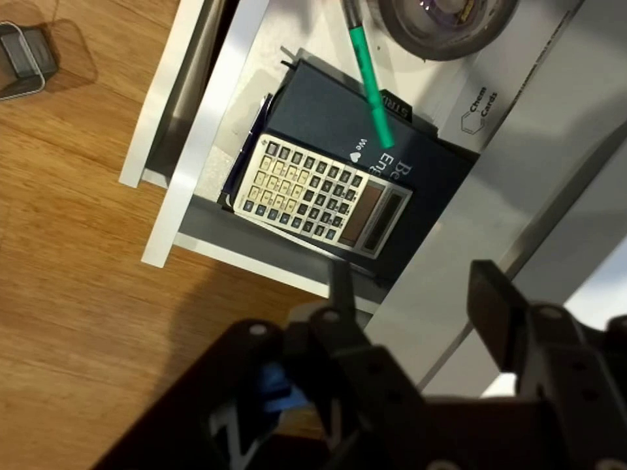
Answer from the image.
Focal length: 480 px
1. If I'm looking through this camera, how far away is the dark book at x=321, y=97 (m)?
0.367 m.
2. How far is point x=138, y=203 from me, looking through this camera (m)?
0.947 m.
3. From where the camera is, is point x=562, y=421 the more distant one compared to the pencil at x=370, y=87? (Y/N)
N.
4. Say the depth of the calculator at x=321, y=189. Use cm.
38.9 cm.
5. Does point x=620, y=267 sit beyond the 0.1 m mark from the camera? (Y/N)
Y.
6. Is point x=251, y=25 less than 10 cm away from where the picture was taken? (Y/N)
N.
